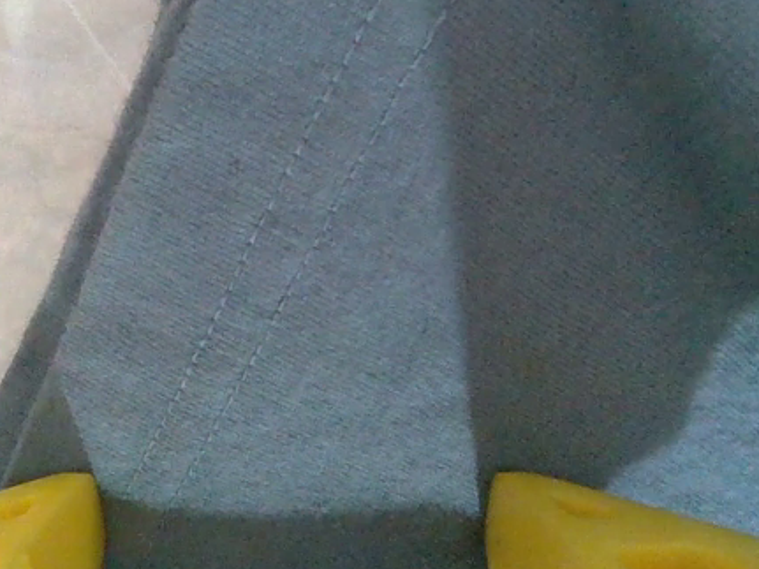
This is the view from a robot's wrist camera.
Is the cloth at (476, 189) found on the right side of the jaws from the camera's view? Answer: Yes
Looking through the wrist camera, do I go up or down to face the cloth head-on? Answer: Up
Along the direction of approach, how far does the cloth lie ahead of the tips? Answer in cm. Round it. Answer: 1 cm
